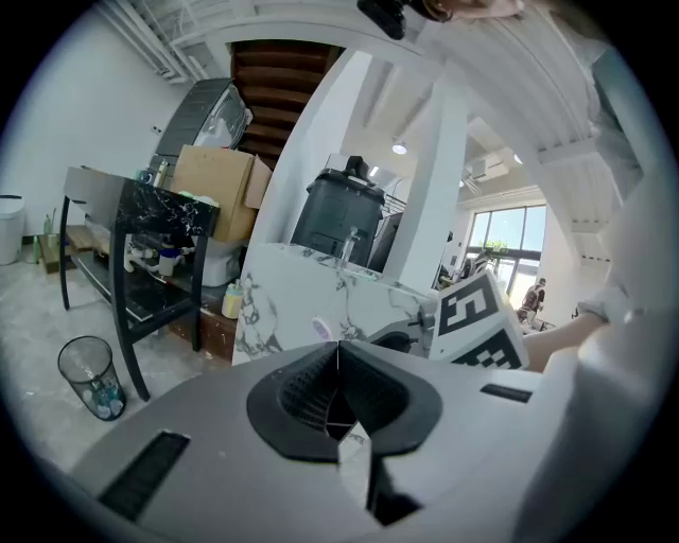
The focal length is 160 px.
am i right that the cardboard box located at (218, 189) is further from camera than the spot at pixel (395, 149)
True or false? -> False
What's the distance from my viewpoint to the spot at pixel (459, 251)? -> 532.1 centimeters
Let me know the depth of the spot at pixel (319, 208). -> 98.8 centimeters
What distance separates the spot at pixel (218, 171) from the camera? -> 62.5 centimeters
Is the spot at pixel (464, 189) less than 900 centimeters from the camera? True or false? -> True
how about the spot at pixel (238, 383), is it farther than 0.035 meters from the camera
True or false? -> True
